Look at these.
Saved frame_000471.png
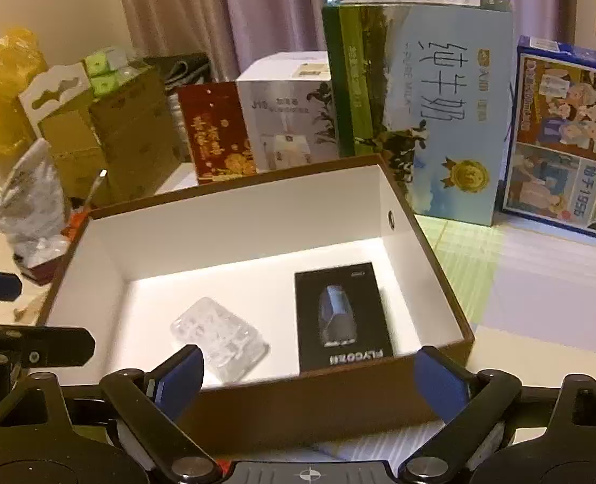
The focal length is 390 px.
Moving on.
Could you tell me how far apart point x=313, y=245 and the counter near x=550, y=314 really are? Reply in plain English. Close to 28.7 centimeters.
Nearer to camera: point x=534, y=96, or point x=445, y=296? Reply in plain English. Pretty sure it's point x=445, y=296.
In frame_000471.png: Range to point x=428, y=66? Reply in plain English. I'd say 37.5 centimeters.
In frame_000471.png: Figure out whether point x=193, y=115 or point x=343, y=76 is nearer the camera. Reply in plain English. Going with point x=343, y=76.
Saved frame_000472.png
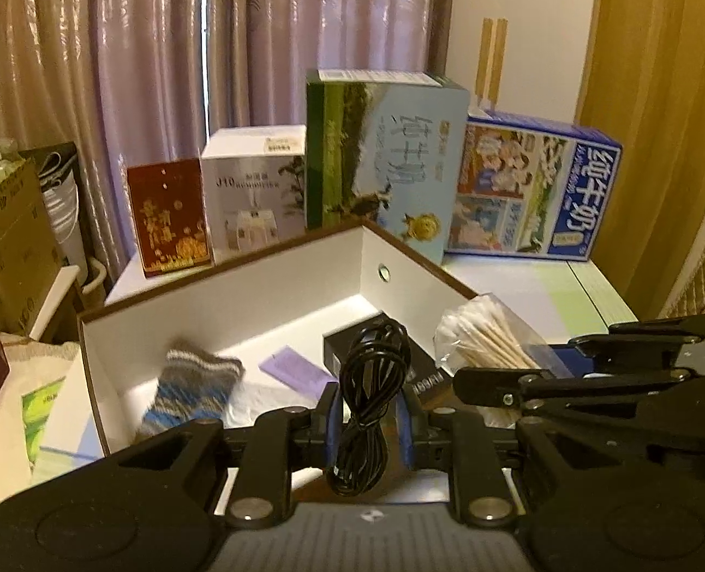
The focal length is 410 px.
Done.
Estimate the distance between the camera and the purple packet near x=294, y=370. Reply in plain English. The purple packet near x=294, y=370 sits about 41.9 centimeters away.
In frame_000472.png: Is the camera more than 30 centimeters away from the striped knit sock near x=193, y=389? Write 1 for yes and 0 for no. 1
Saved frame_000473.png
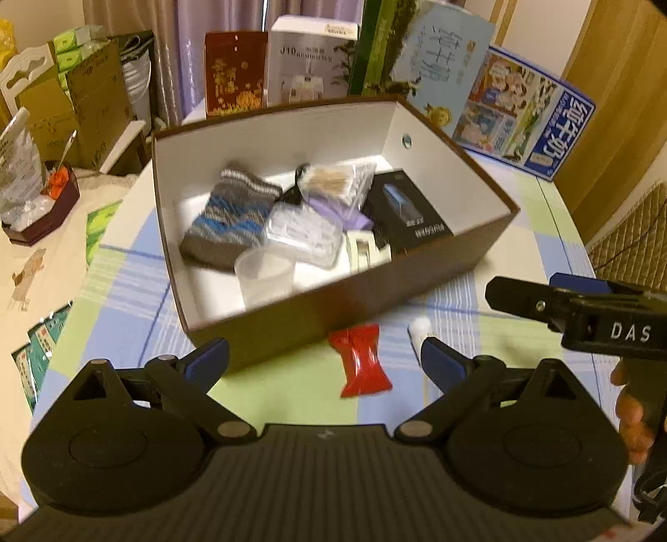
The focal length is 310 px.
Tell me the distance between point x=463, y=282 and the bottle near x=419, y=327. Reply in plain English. roughly 11.3 centimeters
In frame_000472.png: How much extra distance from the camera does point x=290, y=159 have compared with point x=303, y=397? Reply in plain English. 10.4 centimeters farther.
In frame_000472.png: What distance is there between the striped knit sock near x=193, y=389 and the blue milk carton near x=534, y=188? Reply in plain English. 54.3 centimeters
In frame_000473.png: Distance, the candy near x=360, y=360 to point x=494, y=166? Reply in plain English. Somewhere around 50.1 centimeters.
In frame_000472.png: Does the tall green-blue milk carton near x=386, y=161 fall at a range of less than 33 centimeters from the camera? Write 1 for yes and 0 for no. 0
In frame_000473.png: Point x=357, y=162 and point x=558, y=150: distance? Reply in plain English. Around 44.9 centimeters, point to point.
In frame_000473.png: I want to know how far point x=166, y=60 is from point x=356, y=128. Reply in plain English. The distance is about 129.9 centimeters.
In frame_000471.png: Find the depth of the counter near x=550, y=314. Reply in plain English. About 35.7 centimeters.
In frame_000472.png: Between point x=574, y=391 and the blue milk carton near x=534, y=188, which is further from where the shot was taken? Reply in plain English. The blue milk carton near x=534, y=188, it's more distant.
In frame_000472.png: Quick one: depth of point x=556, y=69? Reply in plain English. Somewhere near 62.6 centimeters.
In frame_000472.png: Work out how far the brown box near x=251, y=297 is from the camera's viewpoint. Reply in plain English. It's about 43.9 centimeters away.
